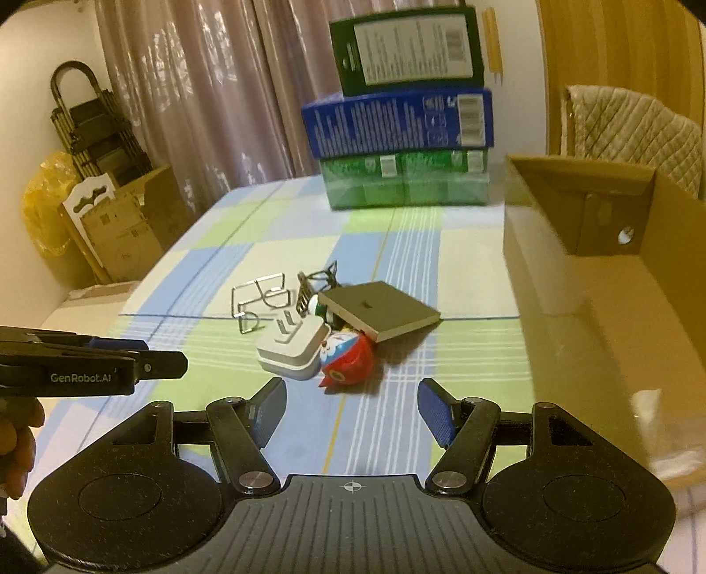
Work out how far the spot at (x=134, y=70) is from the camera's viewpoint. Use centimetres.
118.0 centimetres
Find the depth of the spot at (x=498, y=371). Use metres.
0.261 metres
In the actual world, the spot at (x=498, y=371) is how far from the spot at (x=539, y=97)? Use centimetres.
64.0 centimetres
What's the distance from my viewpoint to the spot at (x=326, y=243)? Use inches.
18.6 inches
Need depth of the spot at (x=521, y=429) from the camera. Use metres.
0.080 metres
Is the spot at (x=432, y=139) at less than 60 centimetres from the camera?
yes
